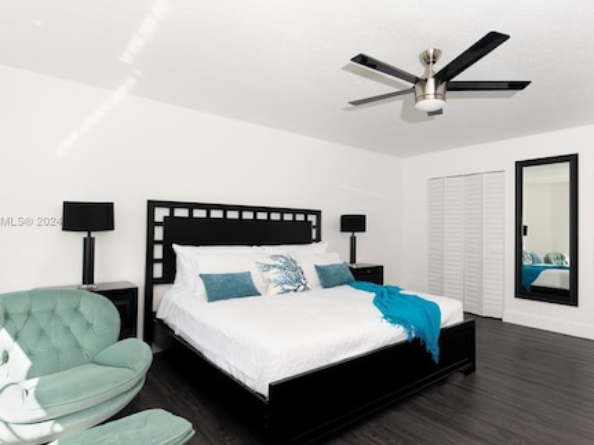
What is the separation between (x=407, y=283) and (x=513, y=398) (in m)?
3.78

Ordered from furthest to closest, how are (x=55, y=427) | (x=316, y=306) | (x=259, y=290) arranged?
1. (x=259, y=290)
2. (x=316, y=306)
3. (x=55, y=427)

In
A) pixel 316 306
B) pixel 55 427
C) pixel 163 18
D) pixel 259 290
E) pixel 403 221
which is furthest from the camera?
pixel 403 221

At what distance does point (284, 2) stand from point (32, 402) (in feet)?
8.20

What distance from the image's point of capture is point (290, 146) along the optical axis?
16.9 ft

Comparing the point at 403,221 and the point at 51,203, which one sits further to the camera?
the point at 403,221

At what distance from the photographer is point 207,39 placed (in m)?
2.68

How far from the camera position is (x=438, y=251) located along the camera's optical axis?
6.09m

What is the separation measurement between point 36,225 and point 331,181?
11.8 feet

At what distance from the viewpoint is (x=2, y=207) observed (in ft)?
11.0

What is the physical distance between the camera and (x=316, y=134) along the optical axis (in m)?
5.21

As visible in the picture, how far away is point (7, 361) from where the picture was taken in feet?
7.62

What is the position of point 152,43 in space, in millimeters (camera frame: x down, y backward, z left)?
(-1299, -2794, 1033)

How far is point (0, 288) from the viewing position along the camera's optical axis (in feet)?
10.9

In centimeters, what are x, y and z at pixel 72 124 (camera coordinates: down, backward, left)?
(-91, -363, 206)

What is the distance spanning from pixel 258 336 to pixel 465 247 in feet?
14.7

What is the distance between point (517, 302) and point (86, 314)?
5168 millimetres

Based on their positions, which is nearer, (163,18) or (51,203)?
(163,18)

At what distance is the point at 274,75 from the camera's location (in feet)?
10.7

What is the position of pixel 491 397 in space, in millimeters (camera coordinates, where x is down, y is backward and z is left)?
(1392, -2852, -1555)

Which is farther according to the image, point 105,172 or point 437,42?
point 105,172

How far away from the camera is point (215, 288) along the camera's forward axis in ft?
11.2

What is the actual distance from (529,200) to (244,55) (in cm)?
434
